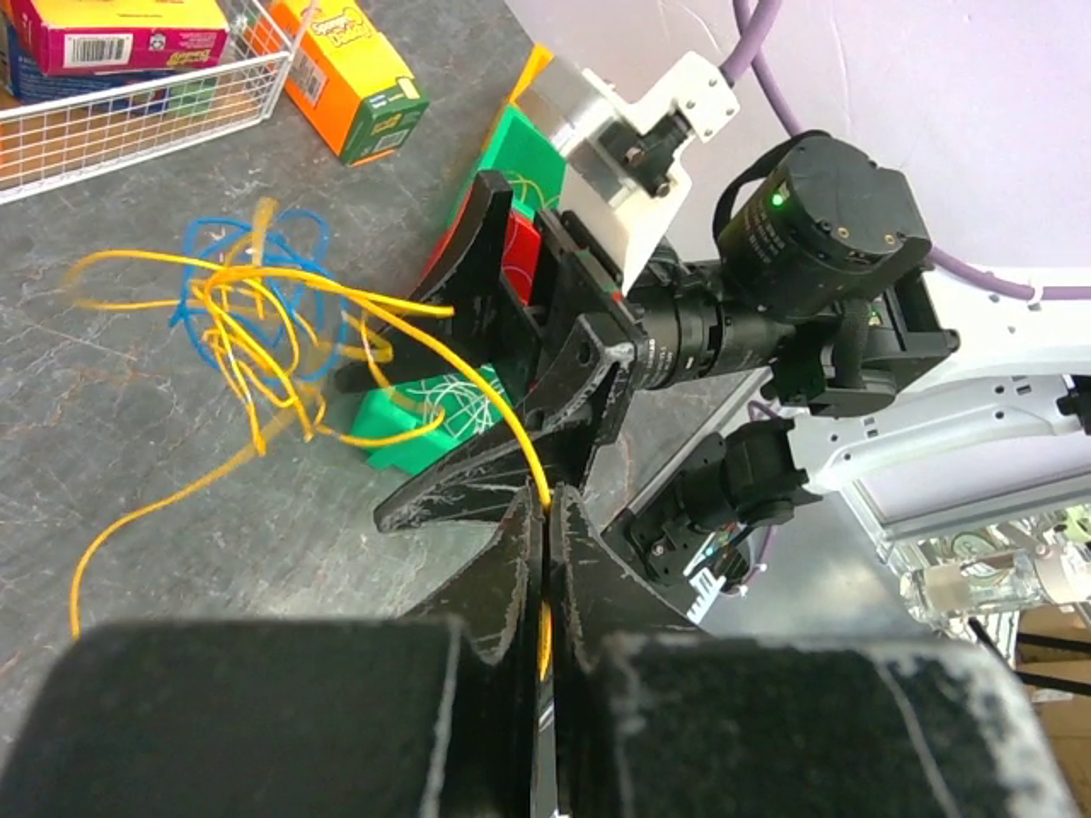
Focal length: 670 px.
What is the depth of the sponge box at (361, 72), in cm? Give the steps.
Real size ≈ 9.4 cm
Endpoints: (308, 116), (392, 47)
Size in pixels = √((392 − 308)² + (116 − 47)²) = 109 px
Distance = focal length × real size ÷ size in pixels = 670 × 9.4 ÷ 109 = 57.8 cm
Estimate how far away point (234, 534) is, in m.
0.425
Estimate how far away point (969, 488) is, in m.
0.842
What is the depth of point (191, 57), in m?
0.428
